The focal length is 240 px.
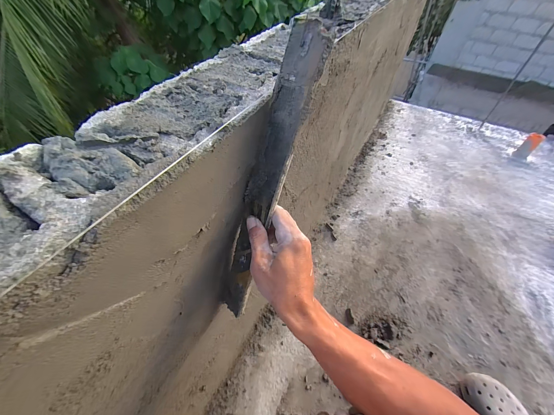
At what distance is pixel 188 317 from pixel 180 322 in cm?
1.7

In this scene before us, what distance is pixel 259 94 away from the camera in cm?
27.0

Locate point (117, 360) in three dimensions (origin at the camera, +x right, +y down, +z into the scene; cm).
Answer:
(-14.7, 14.3, 22.3)

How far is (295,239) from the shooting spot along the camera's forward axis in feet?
0.88

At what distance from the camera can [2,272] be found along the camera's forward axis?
0.13 m

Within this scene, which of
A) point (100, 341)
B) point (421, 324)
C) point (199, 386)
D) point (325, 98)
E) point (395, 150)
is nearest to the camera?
point (100, 341)

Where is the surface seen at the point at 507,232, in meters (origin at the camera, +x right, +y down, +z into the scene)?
(0.880, 0.094, 0.919)

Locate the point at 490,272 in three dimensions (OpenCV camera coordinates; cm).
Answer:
(72.1, 22.1, 81.1)

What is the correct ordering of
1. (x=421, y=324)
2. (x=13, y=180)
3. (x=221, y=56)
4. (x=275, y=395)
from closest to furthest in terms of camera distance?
(x=13, y=180), (x=221, y=56), (x=275, y=395), (x=421, y=324)

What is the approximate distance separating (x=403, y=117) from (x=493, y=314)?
109.8 centimetres

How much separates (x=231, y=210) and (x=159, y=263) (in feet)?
0.35

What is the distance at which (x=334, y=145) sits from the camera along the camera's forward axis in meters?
0.66

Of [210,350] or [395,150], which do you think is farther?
[395,150]

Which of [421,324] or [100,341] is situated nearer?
[100,341]

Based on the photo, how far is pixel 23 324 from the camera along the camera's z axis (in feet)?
0.44

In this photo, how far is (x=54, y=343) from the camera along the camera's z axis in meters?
0.16

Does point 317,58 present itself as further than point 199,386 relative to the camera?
No

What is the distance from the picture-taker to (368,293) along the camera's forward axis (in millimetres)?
768

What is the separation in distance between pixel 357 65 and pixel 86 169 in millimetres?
545

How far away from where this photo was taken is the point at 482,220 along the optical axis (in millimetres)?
945

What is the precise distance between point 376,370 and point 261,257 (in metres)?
0.18

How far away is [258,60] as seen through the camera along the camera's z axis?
0.33 metres

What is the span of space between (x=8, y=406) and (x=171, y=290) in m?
0.12
